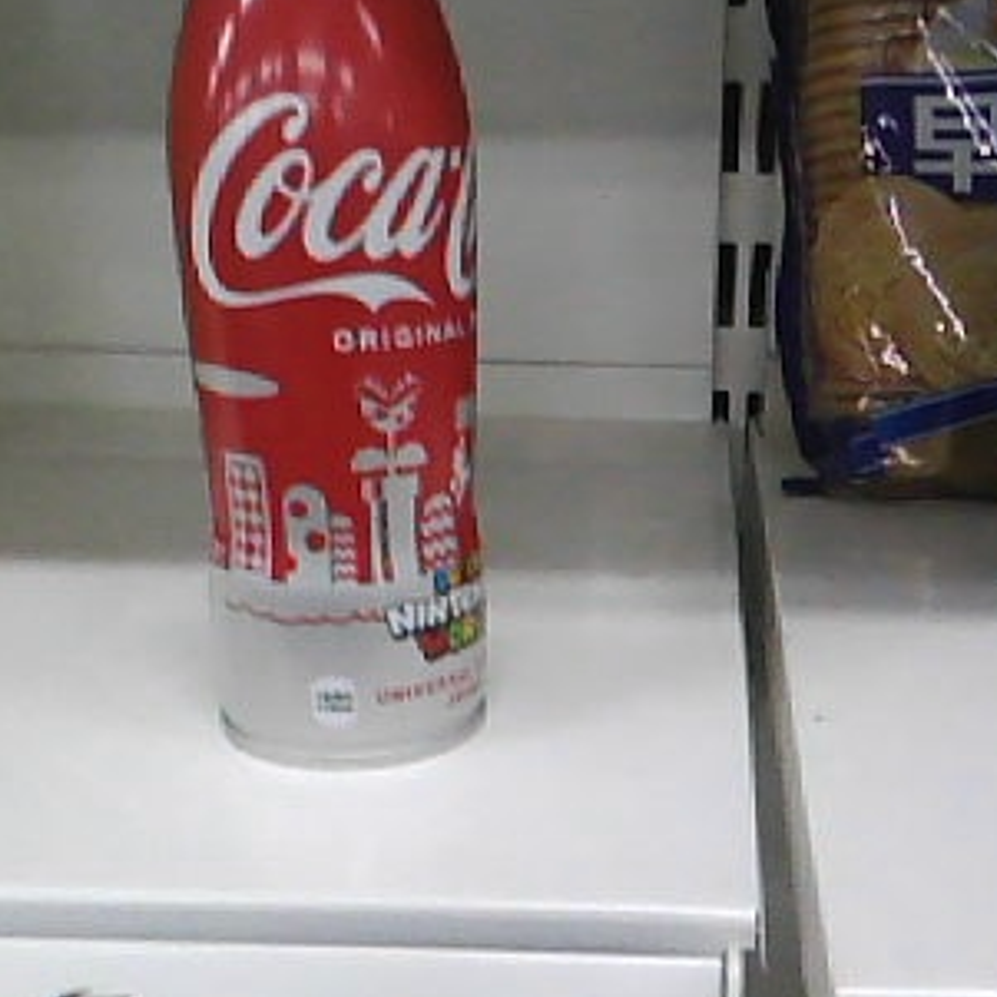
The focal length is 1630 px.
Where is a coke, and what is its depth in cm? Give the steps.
Position in the image: (316, 117)
Edges: (193, 365), (474, 356)
Span in pixels = sqrt((474 - 193)^2 + (365 - 356)^2) = 281 px
Actual span ≈ 4.9 cm
Depth = focal length * actual span / span in pixels = 1630 * 4.9 / 281 = 28.4 cm
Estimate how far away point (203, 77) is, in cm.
26.2
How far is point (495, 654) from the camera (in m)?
0.36
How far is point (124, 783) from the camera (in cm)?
29.4
